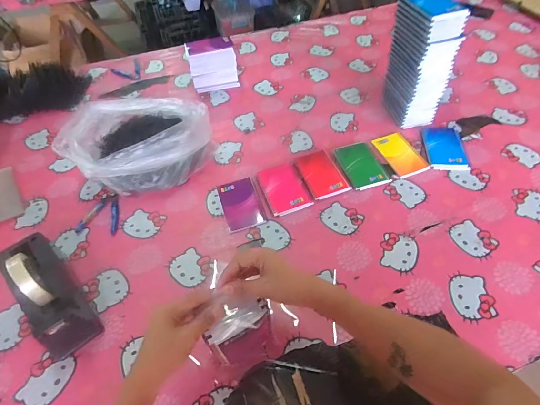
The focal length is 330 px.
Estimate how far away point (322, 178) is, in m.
0.769
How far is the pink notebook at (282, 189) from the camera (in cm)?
75.0
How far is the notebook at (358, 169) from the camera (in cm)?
78.5
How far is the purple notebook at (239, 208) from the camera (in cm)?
74.1
